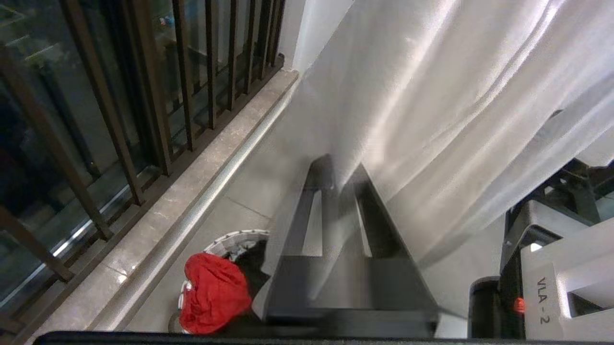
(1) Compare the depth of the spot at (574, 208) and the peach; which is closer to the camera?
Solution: not in view
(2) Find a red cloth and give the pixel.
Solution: (213, 293)
